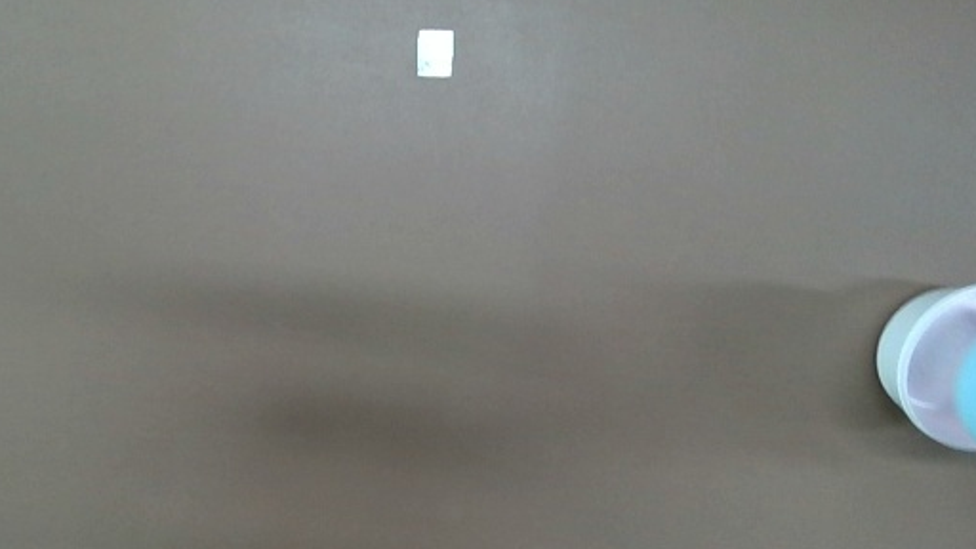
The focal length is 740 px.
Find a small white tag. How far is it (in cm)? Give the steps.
Pixel: (435, 54)
Edge pixels: (435, 29), (435, 79)
Apparent span = 79 − 29 = 50 px
Actual span ≈ 3.3 cm
Distance from the camera = focal length × actual span / apparent span = 740 × 3.3 / 50 = 48.8 cm
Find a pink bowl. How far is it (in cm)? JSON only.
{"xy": [925, 365], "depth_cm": 51.3}
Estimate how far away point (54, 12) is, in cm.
51.2
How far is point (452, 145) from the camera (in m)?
0.527
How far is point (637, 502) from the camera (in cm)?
58.3
